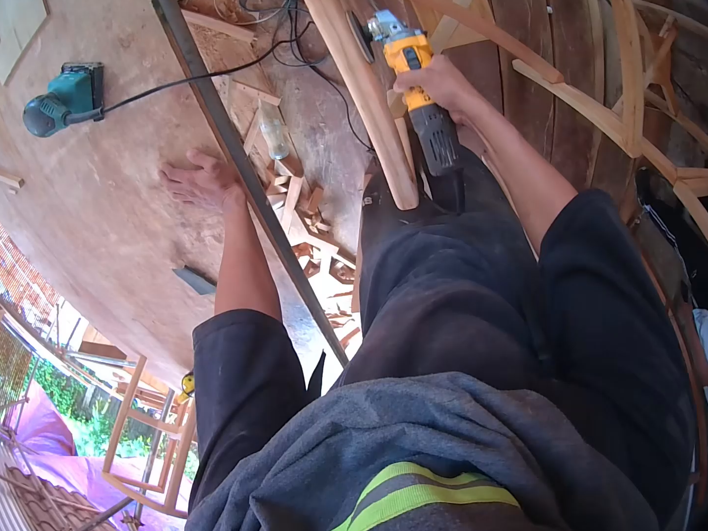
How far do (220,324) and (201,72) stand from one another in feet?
1.247

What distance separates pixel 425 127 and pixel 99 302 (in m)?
1.184

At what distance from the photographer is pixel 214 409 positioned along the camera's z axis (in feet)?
0.828

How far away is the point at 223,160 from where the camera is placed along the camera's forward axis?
0.426 metres

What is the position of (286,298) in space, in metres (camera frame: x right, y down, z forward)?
(-0.160, 0.080, 0.707)

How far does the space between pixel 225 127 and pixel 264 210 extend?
17.3 cm

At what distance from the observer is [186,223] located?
0.542 metres

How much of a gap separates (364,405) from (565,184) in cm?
31.8

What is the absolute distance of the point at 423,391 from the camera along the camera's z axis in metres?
0.144

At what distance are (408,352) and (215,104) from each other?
449mm

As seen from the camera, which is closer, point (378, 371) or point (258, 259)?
point (378, 371)

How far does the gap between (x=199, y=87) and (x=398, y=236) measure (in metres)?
0.486

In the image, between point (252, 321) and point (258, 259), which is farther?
point (258, 259)

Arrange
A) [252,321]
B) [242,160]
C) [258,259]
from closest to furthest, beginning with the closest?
[252,321]
[258,259]
[242,160]

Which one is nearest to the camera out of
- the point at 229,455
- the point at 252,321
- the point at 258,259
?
the point at 229,455

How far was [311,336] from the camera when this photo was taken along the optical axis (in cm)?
84.0

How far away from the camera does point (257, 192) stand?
52.3 cm

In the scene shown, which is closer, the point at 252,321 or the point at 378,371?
the point at 378,371

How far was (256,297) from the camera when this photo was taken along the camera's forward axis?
351 millimetres

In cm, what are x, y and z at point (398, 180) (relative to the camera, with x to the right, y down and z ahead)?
(8.1, -15.1, 52.1)

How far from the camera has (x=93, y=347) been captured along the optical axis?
1914mm

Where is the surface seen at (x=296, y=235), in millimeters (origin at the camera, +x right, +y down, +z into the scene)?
(-274, -146, 1429)

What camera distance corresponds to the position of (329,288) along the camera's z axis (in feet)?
5.724
